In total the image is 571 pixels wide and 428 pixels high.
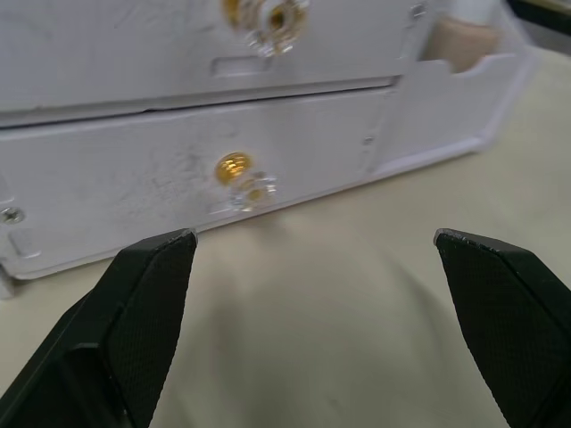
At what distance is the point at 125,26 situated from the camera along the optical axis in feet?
0.262

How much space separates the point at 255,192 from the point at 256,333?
51 mm

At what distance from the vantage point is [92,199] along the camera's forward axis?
107 mm

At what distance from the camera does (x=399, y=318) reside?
0.135 metres

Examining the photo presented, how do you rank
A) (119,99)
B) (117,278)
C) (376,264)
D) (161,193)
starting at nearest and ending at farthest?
(117,278) < (119,99) < (161,193) < (376,264)

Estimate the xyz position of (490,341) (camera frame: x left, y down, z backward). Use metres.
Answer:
(-0.045, 0.028, -0.076)

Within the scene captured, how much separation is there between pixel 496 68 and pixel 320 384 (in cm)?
19.0

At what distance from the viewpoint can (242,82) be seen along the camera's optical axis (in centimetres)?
10.3

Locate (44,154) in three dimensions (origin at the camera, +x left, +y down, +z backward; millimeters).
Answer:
(62, -15, -90)

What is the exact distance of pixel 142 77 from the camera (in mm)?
88

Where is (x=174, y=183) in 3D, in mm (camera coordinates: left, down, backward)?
(37, -10, -116)

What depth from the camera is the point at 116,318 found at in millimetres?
59

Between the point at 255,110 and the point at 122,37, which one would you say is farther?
the point at 255,110

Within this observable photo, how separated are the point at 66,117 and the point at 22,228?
0.128ft

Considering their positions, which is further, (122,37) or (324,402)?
(324,402)

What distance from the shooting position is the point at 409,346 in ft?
0.401

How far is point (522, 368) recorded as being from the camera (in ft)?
0.217

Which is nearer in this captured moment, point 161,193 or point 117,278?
point 117,278

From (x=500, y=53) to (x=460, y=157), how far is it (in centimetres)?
6.9

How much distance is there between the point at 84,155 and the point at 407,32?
0.115m

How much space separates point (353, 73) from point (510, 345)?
9.7cm

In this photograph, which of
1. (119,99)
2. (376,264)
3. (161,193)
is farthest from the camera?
(376,264)

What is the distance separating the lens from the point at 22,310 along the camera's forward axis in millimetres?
117
